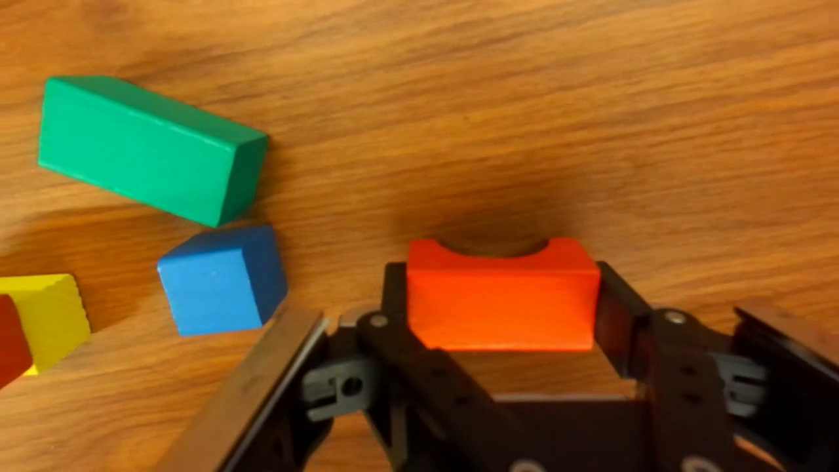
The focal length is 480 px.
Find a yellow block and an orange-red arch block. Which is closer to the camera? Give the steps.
Yellow block: pixel (52, 314), depth ≈ 18.6 cm
Orange-red arch block: pixel (501, 312), depth ≈ 15.1 cm
Comparison: 15.1 < 18.6
Closer: orange-red arch block
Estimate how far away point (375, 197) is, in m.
0.18
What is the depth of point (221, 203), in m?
0.15
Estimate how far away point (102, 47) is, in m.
0.17
